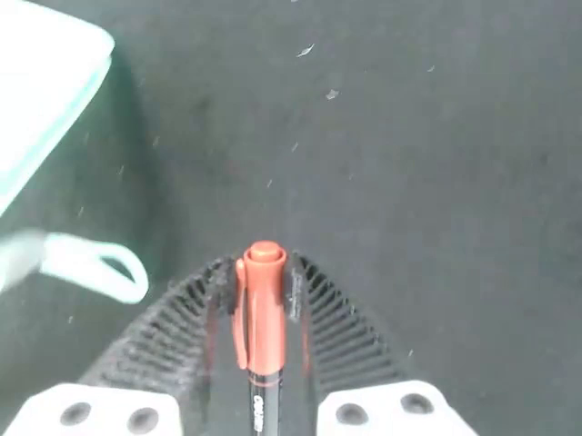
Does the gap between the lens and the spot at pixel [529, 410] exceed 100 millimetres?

Yep.

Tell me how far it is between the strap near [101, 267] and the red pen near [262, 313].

About 176 millimetres.

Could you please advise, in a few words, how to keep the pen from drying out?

Keep its cap firmly on.

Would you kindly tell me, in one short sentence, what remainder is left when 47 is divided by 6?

Dividing 47 by 6 leaves a remainder of 5.

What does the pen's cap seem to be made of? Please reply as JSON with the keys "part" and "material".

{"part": "pen cap", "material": "plastic"}

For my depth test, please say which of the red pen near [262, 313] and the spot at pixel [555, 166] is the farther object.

The spot at pixel [555, 166].

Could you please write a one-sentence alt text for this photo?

A robotic gripper with ribbed black fingers holds a red-capped pen upright over a dark, scuffed surface.

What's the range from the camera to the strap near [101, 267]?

About 263 millimetres.

